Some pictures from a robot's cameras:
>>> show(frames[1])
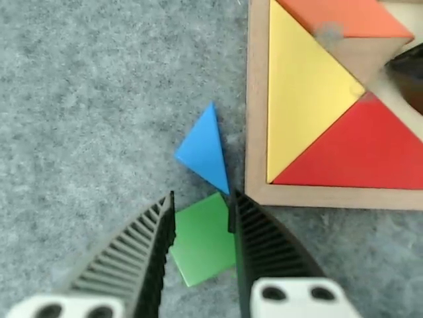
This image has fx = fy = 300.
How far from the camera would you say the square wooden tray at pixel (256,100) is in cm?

15.5 cm

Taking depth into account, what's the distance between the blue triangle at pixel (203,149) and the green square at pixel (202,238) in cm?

4.5 cm

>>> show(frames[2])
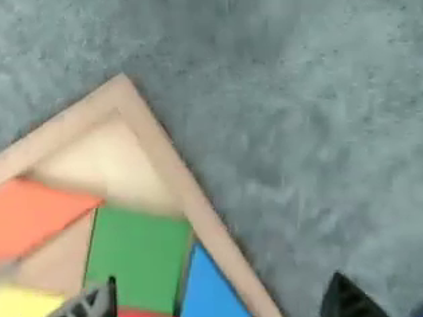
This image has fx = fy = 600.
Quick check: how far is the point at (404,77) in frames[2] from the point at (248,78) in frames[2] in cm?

5.9 cm

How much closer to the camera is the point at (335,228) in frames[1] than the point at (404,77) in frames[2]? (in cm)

8.2 cm

